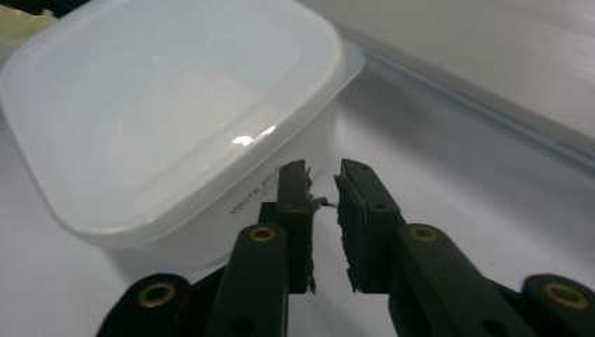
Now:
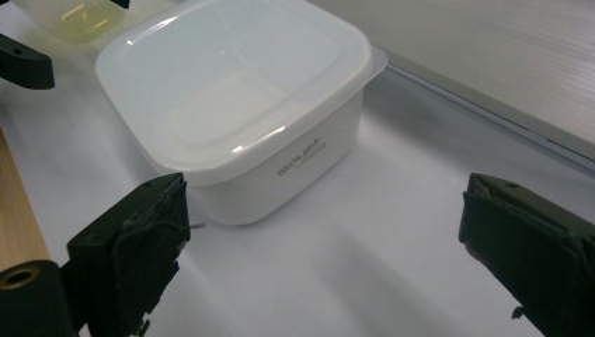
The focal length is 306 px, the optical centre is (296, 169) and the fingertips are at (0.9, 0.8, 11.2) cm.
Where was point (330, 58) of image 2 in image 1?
[291, 59]
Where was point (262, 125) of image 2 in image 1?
[213, 152]
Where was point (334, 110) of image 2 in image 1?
[300, 133]
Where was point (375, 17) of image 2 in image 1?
out of view
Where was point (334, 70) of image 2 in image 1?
[297, 78]
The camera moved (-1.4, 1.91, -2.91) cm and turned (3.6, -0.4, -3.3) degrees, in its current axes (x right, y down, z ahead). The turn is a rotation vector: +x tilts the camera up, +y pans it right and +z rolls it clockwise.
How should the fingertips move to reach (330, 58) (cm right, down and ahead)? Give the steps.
In image 1: (291, 59)
Lens distortion: small
Without the rotation = (291, 59) rotated by (-3.6, 0.4, 3.3) degrees = (299, 80)
Shift in x = 299 - 330 = -31 px
Pixels from centre = 299 - 296 = 3 px
Depth = (focal length * move right - pixels from centre * move ahead) / shift = (306 * (-1.4) - 3 * (-2.91)) / (-31) = (-428.4 - (-8.73)) / (-31) = -419.67 / (-31) = 13.5 cm
Right of the camera = (x - centre x) * depth / focal length = (330 - 296) * 13.5 / 306 = 1.5 cm
Down from the camera = (y - centre y) * depth / focal length = (58 - 169) * 13.5 / 306 = -4.9 cm
Offset = (right, down, depth) - fingertips = (1.5, -4.9, 13.5) - (0.9, 0.8, 11.2) = (0.6, -5.7, 2.3) cm
Would the fingertips close on that exact spot? no
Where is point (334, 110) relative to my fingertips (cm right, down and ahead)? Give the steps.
In image 1: (300, 133)
Lens distortion: small
Without the rotation = (300, 133) rotated by (-3.6, 0.4, 3.3) degrees = (304, 153)
Shift in y = 153 - 110 = 43 px
Pixels from centre = 153 - 169 = -16 px
Depth = (focal length * move down - pixels from centre * move ahead) / shift = (306 * 1.91 - (-16) * (-2.91)) / 43 = (584.46 - 46.56) / 43 = 537.9 / 43 = 12.5 cm
Right of the camera = (x - centre x) * depth / focal length = (334 - 296) * 12.5 / 306 = 1.6 cm
Down from the camera = (y - centre y) * depth / focal length = (110 - 169) * 12.5 / 306 = -2.4 cm
Offset = (right, down, depth) - fingertips = (1.6, -2.4, 12.5) - (0.9, 0.8, 11.2) = (0.7, -3.2, 1.3) cm
Would the fingertips close on that exact spot? no
